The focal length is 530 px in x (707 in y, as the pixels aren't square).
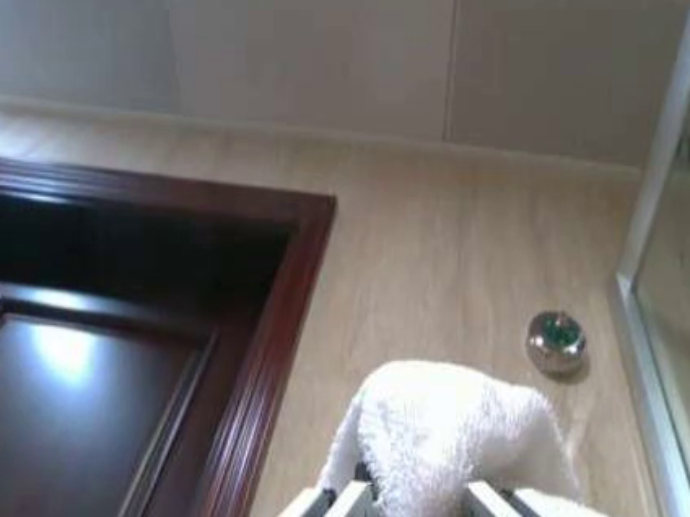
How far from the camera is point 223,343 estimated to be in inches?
39.16

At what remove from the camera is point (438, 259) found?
97.6 centimetres

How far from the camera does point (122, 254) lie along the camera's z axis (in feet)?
3.69

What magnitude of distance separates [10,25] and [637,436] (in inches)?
58.40

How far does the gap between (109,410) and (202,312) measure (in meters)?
0.23

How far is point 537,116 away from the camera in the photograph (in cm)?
114.6

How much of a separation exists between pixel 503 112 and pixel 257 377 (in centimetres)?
71.6

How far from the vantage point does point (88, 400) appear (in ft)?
2.98

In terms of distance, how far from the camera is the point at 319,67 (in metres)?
1.22

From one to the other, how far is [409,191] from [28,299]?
2.571 feet

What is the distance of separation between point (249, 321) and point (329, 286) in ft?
0.63

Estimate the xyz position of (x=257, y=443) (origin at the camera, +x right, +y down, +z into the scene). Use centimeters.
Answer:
(-11.3, 18.3, 69.8)

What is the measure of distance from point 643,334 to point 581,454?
200 mm

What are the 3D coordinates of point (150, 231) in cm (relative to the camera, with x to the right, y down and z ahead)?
(-38.6, -3.9, 109.7)

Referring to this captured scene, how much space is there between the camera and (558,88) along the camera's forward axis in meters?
1.11

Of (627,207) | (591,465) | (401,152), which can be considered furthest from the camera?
(401,152)

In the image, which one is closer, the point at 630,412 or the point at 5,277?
the point at 630,412

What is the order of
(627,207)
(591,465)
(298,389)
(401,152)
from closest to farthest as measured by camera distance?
(591,465), (298,389), (627,207), (401,152)

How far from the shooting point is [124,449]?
2.753ft

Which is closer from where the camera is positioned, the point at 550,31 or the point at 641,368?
the point at 641,368

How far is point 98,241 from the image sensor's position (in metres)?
1.12

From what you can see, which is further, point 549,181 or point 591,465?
point 549,181

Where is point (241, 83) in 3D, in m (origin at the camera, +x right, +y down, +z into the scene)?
(-0.236, -0.303, 1.277)
